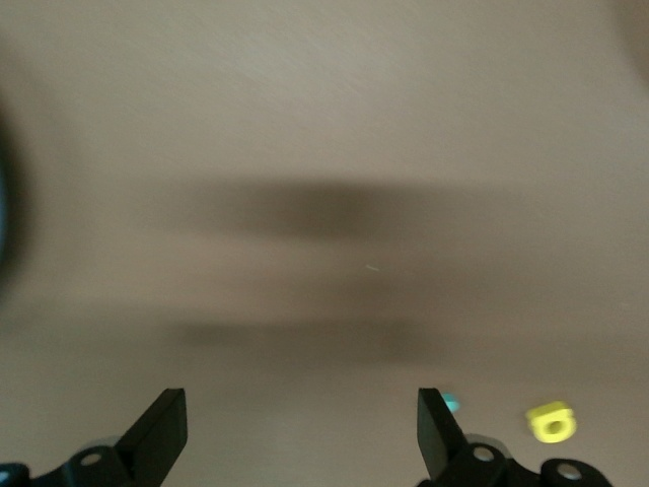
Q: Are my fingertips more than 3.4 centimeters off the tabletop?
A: yes
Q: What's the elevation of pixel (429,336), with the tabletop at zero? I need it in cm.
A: about 0.0 centimeters
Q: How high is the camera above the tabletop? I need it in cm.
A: about 21.1 centimeters
